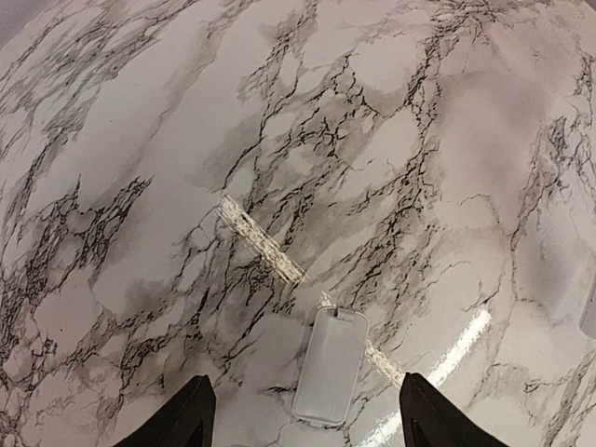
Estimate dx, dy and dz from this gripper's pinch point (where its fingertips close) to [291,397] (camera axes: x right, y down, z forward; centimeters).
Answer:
(-0.8, 3.1, 5.1)

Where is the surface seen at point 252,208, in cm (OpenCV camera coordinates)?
(-2.7, -1.2, 16.4)

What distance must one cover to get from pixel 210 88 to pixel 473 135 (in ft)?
0.560

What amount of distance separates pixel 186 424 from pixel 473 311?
0.492 ft

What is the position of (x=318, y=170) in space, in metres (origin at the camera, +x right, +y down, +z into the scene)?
(0.008, -0.032, 0.169)

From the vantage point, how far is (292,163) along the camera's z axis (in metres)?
0.170

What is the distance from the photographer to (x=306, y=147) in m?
0.172

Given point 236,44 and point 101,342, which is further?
point 236,44

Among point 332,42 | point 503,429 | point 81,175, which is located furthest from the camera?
point 332,42

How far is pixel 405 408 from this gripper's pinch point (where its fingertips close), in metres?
0.033

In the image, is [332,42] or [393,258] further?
[332,42]

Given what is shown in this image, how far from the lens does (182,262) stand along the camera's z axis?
15.8cm

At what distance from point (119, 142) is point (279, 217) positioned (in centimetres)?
11.8

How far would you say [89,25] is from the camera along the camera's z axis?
0.203 m

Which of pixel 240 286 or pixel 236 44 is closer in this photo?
pixel 240 286

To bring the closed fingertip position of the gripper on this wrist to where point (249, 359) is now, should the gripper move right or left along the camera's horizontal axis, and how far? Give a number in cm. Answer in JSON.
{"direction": "left", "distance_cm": 2.9}

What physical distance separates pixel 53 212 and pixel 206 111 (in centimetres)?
12.4

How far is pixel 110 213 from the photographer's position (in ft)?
0.538

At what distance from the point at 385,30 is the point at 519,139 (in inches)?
4.86

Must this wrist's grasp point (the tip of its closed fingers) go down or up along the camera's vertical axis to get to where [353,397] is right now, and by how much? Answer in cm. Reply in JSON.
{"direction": "down", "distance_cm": 3.2}

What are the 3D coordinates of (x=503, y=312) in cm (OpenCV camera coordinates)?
(11.5, 4.7, 15.2)

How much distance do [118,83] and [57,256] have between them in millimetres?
129

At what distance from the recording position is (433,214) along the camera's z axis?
16.4cm

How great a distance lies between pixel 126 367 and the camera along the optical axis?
14.5cm

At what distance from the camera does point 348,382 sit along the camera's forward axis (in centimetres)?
14.5

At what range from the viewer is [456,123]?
6.96 inches

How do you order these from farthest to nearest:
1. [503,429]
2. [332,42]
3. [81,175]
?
1. [332,42]
2. [81,175]
3. [503,429]
